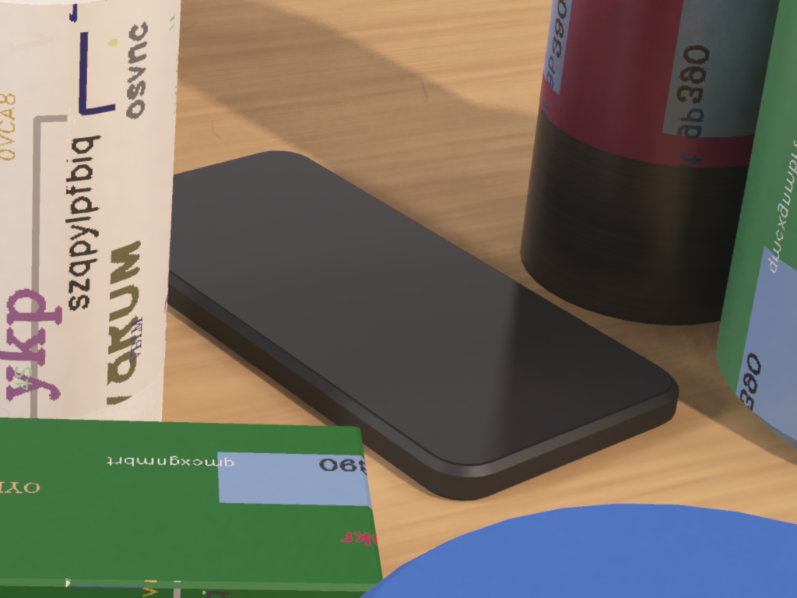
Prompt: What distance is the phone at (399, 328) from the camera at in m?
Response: about 0.458 metres

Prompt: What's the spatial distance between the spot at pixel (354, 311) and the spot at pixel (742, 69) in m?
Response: about 0.099 metres

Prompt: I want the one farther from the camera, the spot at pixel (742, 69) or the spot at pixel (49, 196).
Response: the spot at pixel (742, 69)

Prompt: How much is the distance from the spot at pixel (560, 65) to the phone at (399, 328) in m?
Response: about 0.072 metres

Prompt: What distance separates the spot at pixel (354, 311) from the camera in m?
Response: about 0.463 metres

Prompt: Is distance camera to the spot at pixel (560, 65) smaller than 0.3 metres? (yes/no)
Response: no

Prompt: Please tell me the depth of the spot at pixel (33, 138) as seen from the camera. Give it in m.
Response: about 0.372 metres

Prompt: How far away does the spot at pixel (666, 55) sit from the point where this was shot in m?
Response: about 0.457 metres

